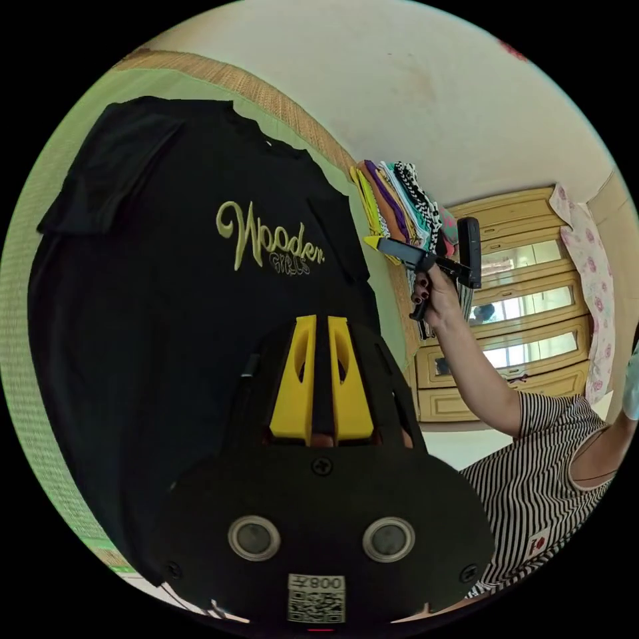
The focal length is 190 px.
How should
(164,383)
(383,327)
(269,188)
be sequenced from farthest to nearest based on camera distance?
(383,327)
(269,188)
(164,383)

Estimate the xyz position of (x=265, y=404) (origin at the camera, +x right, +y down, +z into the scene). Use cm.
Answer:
(-2.3, 3.1, 6.9)

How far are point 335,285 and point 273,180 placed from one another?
0.22 meters

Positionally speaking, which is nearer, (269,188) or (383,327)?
(269,188)

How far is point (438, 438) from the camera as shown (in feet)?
4.39

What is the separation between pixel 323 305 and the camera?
12.31 inches

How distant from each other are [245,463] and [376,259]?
68.3cm

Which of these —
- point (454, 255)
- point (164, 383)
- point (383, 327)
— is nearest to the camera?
point (164, 383)

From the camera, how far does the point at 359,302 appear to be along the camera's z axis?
1.382ft

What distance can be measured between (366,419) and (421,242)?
73.9cm

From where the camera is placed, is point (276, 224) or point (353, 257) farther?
point (353, 257)

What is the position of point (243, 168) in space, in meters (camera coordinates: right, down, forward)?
(-0.120, -0.239, 0.210)

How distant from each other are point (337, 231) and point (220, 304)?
320mm

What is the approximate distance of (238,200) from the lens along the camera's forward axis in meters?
0.20

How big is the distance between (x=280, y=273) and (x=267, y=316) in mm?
67

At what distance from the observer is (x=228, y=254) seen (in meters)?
0.19

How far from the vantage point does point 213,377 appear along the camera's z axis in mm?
155

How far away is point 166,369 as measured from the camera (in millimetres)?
122

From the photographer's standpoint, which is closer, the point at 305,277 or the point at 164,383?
the point at 164,383

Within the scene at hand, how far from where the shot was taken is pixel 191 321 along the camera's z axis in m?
0.15

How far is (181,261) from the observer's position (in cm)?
14.3

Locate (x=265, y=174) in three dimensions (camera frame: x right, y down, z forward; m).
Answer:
(-0.096, -0.253, 0.247)

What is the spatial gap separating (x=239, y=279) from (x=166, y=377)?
0.13m
